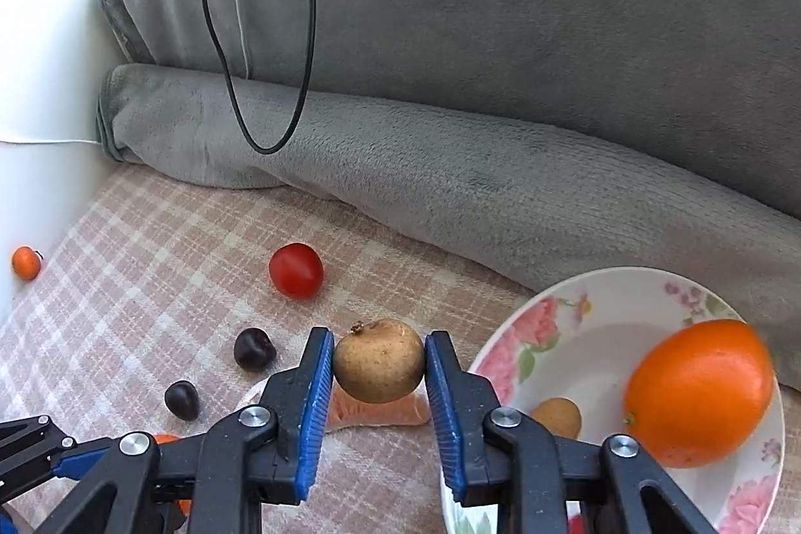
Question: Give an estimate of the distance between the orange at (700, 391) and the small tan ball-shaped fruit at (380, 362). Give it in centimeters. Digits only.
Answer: 12.4

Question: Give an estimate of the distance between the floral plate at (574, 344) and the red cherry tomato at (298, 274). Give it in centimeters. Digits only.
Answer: 15.2

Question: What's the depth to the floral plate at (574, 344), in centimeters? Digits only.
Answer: 17.0

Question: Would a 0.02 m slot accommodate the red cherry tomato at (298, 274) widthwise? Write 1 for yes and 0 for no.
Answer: 0

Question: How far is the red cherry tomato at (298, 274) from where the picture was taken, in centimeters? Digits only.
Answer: 22.2

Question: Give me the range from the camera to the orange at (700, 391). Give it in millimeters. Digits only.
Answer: 105

